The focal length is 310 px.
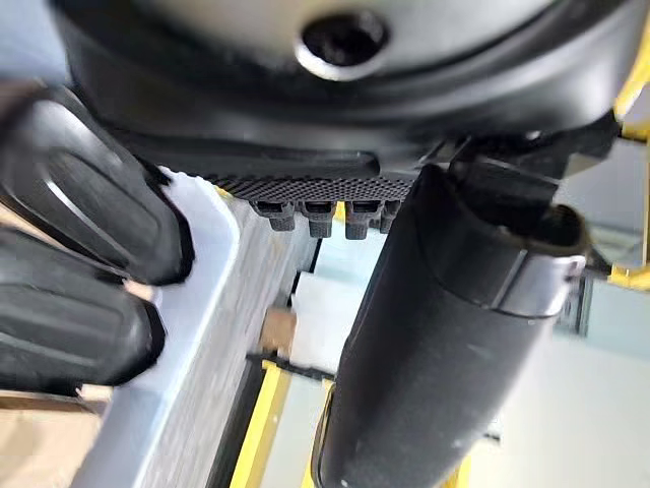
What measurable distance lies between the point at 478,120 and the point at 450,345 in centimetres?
4.4

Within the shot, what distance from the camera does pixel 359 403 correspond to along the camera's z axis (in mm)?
84

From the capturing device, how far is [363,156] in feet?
0.200

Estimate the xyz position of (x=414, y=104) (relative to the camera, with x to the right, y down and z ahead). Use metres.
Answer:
(0.012, -0.025, 0.050)

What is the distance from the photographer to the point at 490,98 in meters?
0.049

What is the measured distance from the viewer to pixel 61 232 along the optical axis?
0.316m

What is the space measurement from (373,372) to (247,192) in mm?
77

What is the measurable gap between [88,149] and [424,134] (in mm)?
386

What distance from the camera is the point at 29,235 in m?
0.287

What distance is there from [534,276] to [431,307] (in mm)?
20

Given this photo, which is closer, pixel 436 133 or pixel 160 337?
pixel 436 133

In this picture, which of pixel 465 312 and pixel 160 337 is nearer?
pixel 465 312

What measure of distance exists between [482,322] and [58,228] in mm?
403

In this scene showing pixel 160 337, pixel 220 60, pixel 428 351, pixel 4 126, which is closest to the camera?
pixel 220 60

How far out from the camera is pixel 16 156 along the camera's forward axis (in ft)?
0.855

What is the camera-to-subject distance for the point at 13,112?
258 millimetres

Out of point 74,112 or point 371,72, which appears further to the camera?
point 74,112

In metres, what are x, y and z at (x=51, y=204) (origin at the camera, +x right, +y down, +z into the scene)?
(-0.281, -0.050, 0.299)

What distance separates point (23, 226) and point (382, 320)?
1.205 ft

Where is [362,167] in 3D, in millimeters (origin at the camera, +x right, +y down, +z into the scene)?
(5, -19, 65)

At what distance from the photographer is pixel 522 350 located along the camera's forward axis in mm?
65

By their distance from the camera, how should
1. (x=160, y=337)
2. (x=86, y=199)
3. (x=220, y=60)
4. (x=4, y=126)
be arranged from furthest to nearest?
1. (x=160, y=337)
2. (x=86, y=199)
3. (x=4, y=126)
4. (x=220, y=60)

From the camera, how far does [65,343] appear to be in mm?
346
